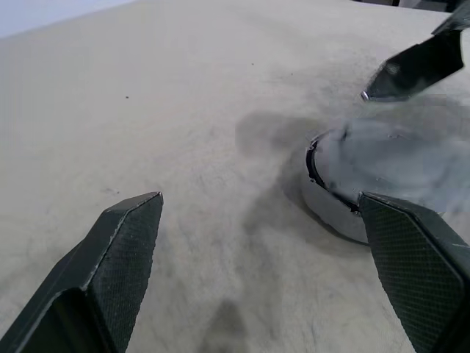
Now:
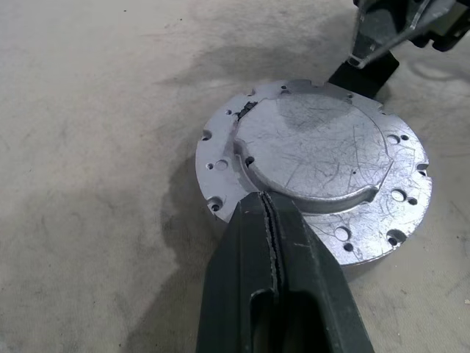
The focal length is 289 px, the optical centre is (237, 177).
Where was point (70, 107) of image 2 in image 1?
[216, 119]
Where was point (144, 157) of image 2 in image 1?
[263, 154]
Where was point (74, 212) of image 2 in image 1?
[219, 176]
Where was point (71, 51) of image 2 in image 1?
[216, 86]
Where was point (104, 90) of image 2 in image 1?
[238, 112]
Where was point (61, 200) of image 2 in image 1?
[211, 169]
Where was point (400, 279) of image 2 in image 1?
hidden
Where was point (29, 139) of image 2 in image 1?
[190, 133]
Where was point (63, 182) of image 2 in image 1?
[212, 159]
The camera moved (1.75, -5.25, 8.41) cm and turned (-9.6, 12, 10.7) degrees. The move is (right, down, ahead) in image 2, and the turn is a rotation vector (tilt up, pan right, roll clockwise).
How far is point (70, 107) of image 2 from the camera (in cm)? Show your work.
In image 1: (216, 119)
Lens distortion: small
Corrected for the turn = (216, 119) rotated by (9.6, -12, -10.7) degrees = (134, 74)
Parallax in x = 134 - 70 = 64 px
Pixels from centre = 134 - 237 = -103 px
Depth = (focal length · move right - pixels from centre · move ahead) / parallax = (289 · 1.75 - (-103) · 8.41) / 64 = (505.75 - (-866.23)) / 64 = 1371.98 / 64 = 21.4 cm
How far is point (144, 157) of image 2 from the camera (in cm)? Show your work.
In image 1: (263, 154)
Lens distortion: small
Corrected for the turn = (263, 154) rotated by (9.6, -12, -10.7) degrees = (193, 105)
Parallax in y = 105 - 157 = -52 px
Pixels from centre = 105 - 177 = -72 px
Depth = (focal length · move down - pixels from centre · move ahead) / parallax = (289 · (-5.25) - (-72) · 8.41) / (-52) = (-1517.25 - (-605.52)) / (-52) = -911.73 / (-52) = 17.5 cm
